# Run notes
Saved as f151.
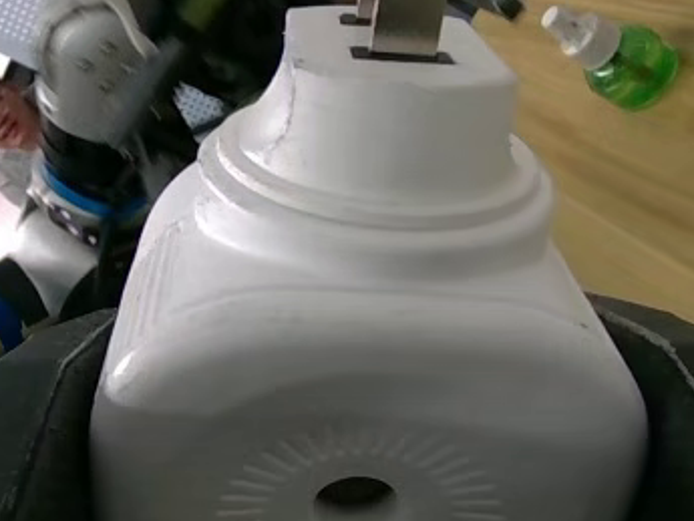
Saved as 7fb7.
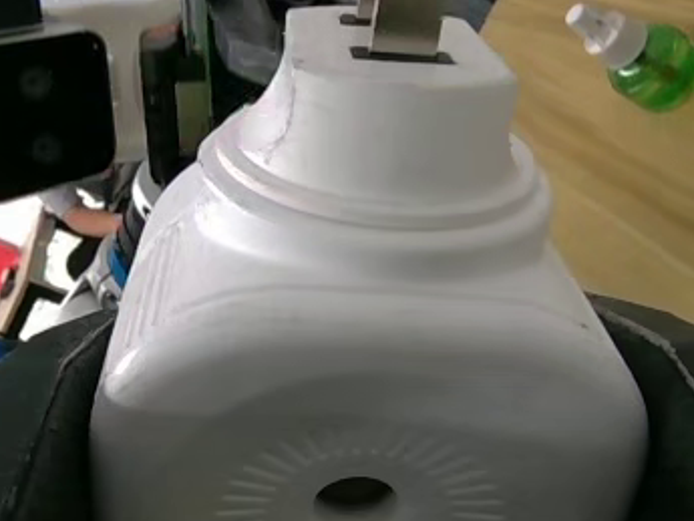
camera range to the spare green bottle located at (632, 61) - 445 mm
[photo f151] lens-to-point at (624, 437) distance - 77 mm
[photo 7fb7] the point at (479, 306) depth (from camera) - 73 mm
